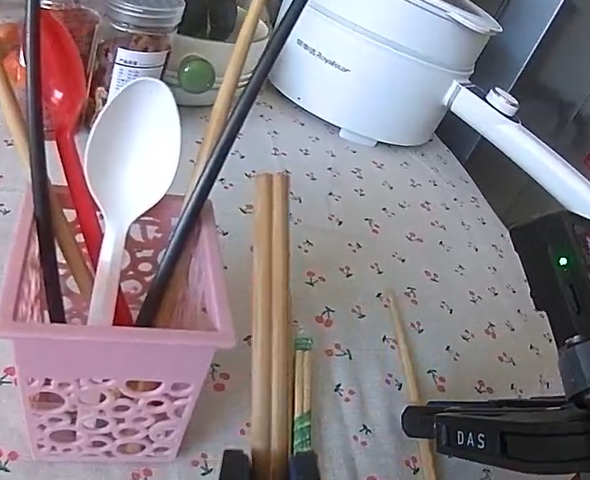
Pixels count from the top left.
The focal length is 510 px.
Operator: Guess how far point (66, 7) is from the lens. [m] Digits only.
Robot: 0.303
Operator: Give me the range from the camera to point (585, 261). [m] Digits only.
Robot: 0.168
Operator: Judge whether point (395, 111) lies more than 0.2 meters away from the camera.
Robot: Yes.
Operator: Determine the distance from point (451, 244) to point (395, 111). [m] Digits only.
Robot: 0.151
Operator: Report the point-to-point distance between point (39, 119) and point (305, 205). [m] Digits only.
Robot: 0.272
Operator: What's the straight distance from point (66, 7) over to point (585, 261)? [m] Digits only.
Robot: 0.340
